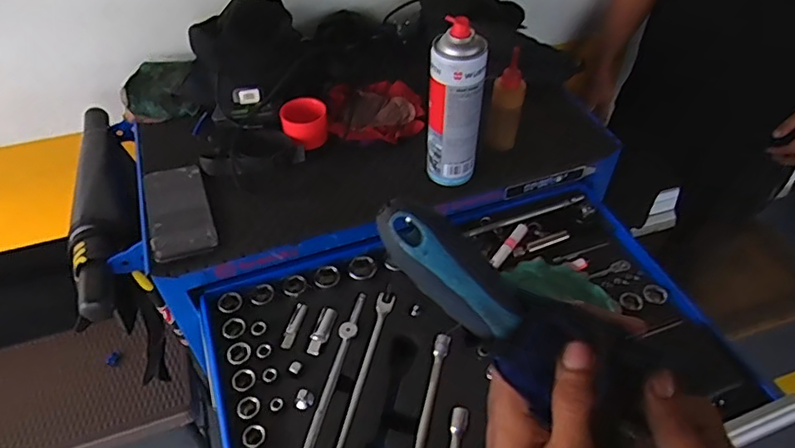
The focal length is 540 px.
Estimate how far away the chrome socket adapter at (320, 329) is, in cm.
67.4
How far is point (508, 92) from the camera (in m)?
0.738
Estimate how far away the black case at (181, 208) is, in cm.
70.7
